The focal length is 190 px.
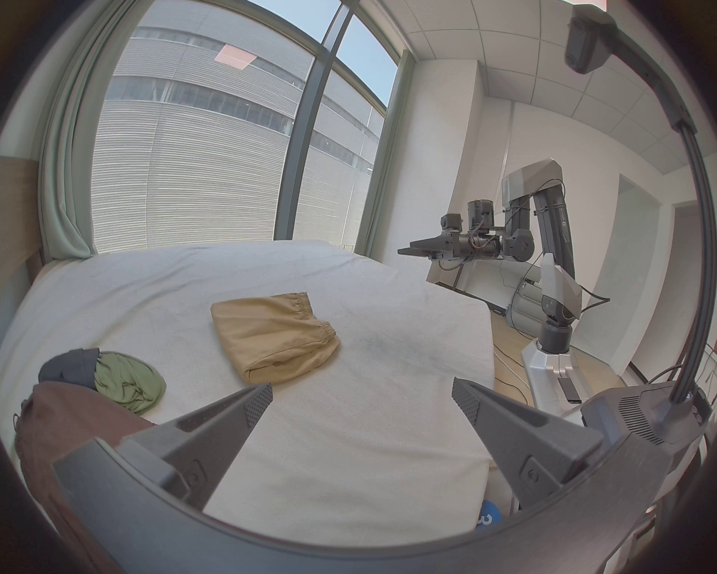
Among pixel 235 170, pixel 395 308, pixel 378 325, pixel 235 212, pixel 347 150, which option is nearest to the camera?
pixel 378 325

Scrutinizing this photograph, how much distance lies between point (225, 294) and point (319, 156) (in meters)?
1.415

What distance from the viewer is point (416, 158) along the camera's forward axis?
1.772 metres

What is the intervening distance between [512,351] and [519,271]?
1127 millimetres

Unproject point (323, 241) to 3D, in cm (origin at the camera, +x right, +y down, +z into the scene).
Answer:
(-30.9, -40.5, 167.4)

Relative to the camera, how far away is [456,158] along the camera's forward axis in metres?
1.594

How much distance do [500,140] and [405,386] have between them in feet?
9.977

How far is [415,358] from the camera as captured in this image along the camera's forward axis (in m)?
0.463

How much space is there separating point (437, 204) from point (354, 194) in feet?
2.844

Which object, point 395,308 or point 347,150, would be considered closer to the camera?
point 395,308

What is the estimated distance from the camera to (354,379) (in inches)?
14.32

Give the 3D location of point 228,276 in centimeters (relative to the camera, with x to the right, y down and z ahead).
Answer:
(-48.0, -4.2, 63.4)

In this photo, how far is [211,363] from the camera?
29.3 centimetres

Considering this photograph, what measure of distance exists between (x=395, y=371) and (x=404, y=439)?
0.531ft

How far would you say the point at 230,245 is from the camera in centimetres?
99.9

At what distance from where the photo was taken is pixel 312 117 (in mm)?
1140

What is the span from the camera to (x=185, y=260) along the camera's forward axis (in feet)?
2.176

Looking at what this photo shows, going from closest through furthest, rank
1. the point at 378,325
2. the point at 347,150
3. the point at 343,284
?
the point at 378,325 < the point at 343,284 < the point at 347,150

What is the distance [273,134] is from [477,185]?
7.626 feet

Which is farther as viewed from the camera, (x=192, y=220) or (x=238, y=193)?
(x=238, y=193)

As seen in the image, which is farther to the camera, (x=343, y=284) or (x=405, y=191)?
(x=405, y=191)

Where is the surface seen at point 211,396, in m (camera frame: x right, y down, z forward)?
(-0.236, 0.175, 0.238)

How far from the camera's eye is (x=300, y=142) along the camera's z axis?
1.204m
